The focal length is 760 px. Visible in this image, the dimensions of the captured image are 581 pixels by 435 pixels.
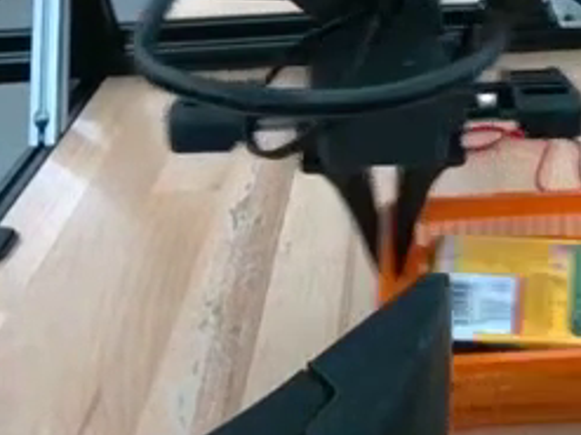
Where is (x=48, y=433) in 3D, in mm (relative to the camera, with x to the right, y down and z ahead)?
(-107, 99, 390)

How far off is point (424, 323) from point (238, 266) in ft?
1.26

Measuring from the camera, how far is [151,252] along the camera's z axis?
19.35 inches

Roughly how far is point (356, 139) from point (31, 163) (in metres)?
0.38

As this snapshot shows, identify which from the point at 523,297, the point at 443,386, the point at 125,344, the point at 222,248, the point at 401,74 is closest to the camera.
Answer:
the point at 443,386

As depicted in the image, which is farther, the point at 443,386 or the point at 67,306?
the point at 67,306

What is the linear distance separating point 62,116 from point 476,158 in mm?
325

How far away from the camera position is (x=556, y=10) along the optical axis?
64.9cm

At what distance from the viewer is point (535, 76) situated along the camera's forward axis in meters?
0.34

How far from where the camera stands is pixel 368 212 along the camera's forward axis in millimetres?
365

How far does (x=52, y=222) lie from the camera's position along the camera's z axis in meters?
0.54

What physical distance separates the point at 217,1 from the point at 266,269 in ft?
1.47

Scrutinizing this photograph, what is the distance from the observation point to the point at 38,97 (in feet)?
2.08

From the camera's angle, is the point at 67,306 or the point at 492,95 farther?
the point at 67,306

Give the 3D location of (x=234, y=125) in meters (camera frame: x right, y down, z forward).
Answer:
(-0.022, -0.039, 0.332)

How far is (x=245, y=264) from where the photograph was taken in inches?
18.39

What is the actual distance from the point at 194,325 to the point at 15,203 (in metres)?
0.20

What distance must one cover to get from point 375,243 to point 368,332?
295mm

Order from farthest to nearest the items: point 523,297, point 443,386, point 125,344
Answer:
point 125,344, point 523,297, point 443,386

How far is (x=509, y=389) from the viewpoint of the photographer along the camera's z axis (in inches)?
12.48

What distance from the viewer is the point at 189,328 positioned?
16.92 inches

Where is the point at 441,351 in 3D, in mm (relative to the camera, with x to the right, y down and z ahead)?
(17, 15, 87)
